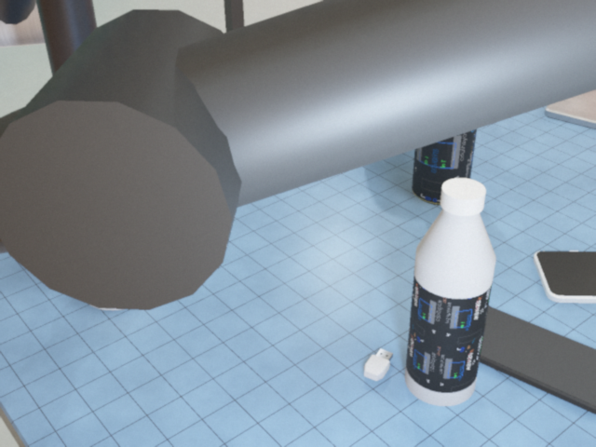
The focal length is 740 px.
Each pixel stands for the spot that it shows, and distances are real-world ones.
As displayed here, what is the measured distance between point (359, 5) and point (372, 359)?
42.8 cm

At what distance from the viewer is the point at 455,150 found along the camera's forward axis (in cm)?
80.6

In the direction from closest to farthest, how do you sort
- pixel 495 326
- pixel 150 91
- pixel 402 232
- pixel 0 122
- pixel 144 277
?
pixel 150 91, pixel 144 277, pixel 0 122, pixel 495 326, pixel 402 232

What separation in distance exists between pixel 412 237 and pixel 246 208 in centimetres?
19.3

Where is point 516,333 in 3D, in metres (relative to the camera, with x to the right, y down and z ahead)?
(0.193, 0.097, 0.654)

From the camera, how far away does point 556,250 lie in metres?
0.757

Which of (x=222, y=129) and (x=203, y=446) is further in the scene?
(x=203, y=446)

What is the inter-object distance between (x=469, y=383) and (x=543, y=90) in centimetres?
38.4

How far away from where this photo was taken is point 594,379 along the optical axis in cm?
60.6

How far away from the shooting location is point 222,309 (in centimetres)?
70.0

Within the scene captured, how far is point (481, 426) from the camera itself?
57.7 centimetres

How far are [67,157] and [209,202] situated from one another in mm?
44

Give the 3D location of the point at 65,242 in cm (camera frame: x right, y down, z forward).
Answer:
(-7.5, 0.6, 24.0)

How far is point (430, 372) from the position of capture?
1.903ft

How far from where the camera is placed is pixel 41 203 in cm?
23.2

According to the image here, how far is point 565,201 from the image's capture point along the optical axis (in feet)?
2.795

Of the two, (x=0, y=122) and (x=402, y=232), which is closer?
(x=0, y=122)
